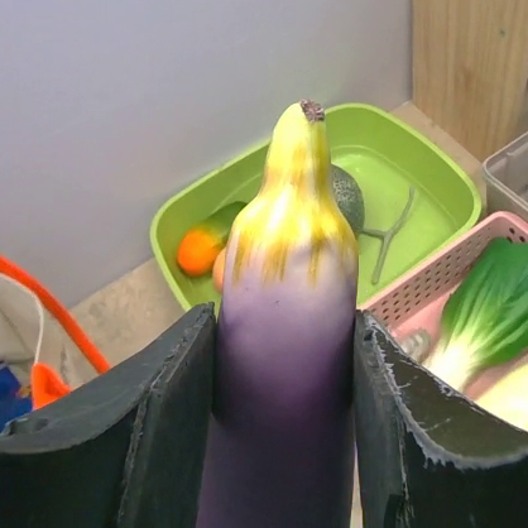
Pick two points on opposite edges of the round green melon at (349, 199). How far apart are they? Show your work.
Physical size ≈ 7.6 cm
Edges: (339, 169), (360, 231)
Size in the image = √((360 − 339)² + (231 − 169)²) = 65 px
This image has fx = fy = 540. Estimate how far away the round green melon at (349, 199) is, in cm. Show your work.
Depth = focal length × physical size / size in the image = 540 × 7.6 / 65 = 63.1 cm
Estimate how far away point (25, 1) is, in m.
0.457
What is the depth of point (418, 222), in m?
0.702
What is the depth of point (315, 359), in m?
0.126
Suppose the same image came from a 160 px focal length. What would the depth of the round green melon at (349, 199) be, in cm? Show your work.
Depth = focal length × physical size / size in the image = 160 × 7.6 / 65 = 18.7 cm
